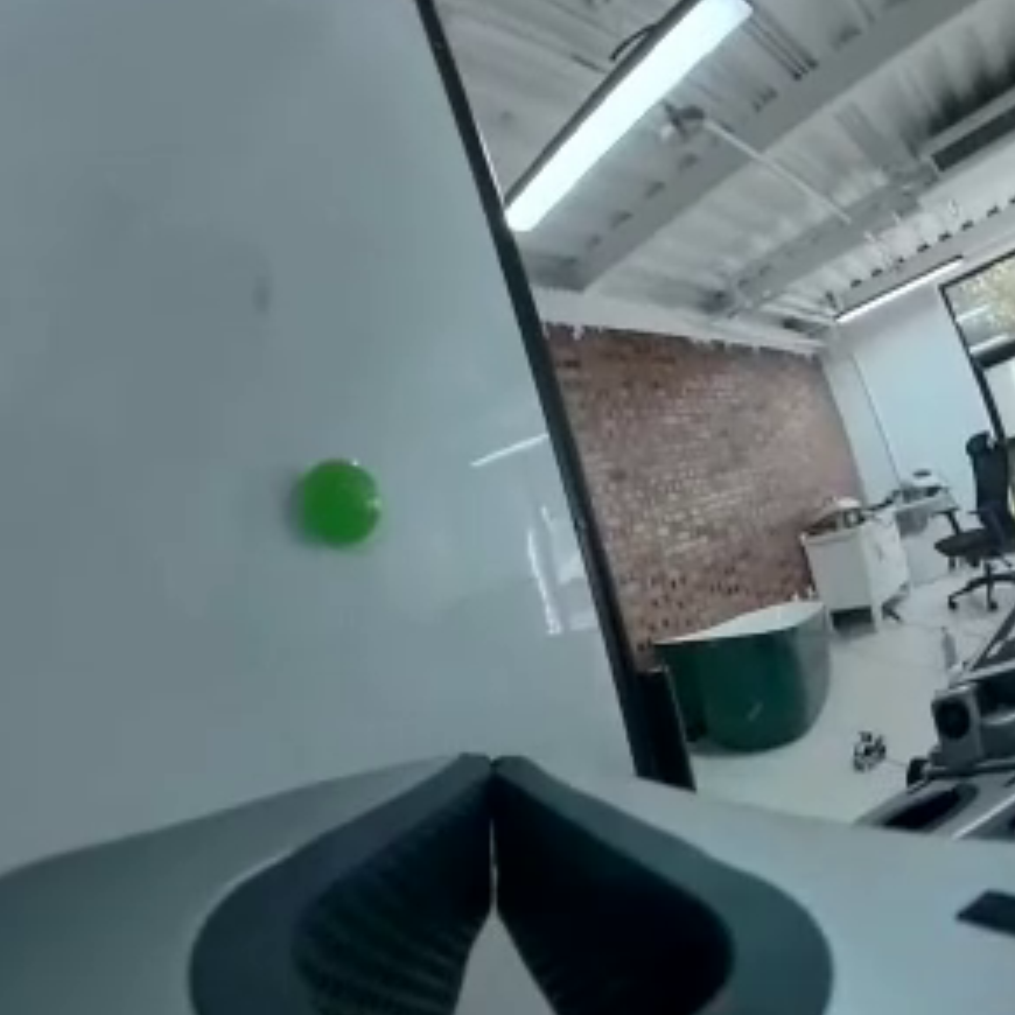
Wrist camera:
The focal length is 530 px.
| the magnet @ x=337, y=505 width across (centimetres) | 3.6 |
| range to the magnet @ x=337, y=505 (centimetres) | 20.7 |
